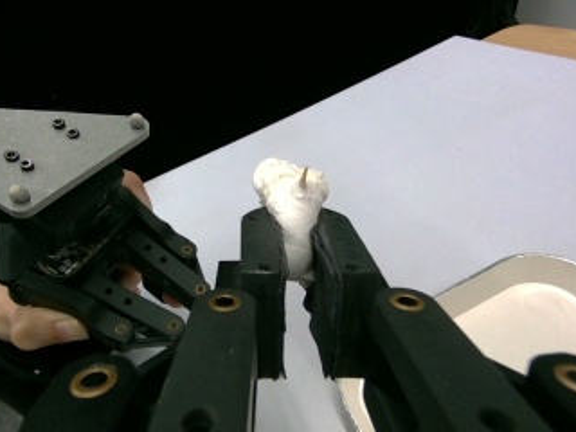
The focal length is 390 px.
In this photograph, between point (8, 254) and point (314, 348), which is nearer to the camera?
point (8, 254)

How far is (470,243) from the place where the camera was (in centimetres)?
27.9

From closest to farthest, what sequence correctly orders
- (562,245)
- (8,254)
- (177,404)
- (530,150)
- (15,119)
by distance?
1. (177,404)
2. (15,119)
3. (8,254)
4. (562,245)
5. (530,150)

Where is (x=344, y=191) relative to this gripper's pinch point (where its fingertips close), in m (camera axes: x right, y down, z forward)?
(0.051, -0.028, 0.246)

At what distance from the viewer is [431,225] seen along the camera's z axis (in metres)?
0.30

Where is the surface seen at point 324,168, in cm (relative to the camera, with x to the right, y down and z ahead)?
(3.6, -4.8, 39.6)

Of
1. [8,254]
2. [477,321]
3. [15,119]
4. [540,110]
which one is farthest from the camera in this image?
[540,110]

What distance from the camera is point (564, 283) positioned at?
0.23 meters

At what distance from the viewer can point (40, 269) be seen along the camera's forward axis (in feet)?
0.53

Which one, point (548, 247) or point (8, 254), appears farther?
point (548, 247)

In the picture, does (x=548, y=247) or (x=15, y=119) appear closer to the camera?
(x=15, y=119)

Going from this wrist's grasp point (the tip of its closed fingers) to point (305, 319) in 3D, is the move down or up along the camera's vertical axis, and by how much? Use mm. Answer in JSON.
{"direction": "down", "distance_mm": 64}

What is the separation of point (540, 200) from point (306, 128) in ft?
0.83

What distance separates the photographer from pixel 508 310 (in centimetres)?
23.4

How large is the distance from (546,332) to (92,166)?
23.8cm

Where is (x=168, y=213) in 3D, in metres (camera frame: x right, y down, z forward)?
(-0.129, -0.003, 0.413)

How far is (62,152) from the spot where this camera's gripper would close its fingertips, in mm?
90

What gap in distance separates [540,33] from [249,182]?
1.373 feet

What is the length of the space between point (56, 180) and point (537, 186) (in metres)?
0.31

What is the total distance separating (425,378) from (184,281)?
148mm

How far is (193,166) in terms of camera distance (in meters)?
0.48

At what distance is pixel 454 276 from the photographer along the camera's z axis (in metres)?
0.26

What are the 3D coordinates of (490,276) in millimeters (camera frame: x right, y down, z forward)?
(118, 35, 239)

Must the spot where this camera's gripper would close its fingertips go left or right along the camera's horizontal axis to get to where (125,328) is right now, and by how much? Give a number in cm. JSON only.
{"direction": "left", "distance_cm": 7.2}

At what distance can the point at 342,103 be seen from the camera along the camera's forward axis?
1.606ft

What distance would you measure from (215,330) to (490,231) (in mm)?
268

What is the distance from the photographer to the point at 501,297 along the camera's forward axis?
0.24 m
